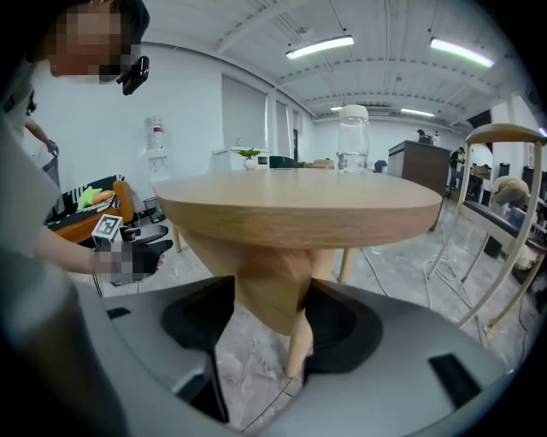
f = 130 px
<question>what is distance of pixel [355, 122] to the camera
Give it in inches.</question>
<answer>That's 8.2 in.</answer>
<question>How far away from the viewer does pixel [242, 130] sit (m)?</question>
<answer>Estimated at 2.562 m.</answer>
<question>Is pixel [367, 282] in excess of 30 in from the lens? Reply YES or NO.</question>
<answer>NO</answer>
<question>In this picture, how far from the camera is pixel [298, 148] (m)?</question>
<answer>4.567 m or so.</answer>
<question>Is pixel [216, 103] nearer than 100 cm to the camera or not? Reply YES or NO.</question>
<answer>NO</answer>
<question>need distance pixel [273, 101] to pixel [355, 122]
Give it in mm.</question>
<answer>roughly 4060 mm</answer>
